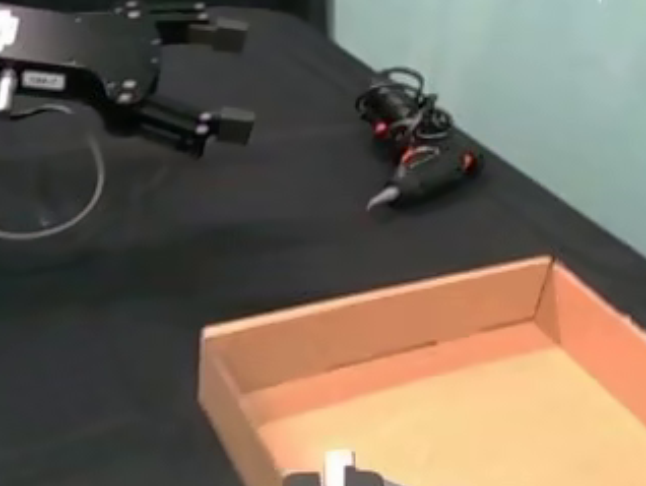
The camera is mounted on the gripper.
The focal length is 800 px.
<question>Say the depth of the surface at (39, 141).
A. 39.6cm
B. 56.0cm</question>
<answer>B.</answer>
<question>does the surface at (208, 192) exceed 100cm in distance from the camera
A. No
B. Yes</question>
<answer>A.</answer>
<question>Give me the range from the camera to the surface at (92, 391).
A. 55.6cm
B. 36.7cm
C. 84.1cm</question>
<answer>B.</answer>
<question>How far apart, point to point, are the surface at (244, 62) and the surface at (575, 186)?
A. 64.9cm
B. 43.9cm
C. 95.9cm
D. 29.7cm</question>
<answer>B.</answer>
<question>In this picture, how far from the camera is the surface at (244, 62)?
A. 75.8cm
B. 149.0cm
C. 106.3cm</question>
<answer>A.</answer>
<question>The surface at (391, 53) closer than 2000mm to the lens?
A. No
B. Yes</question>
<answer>B.</answer>
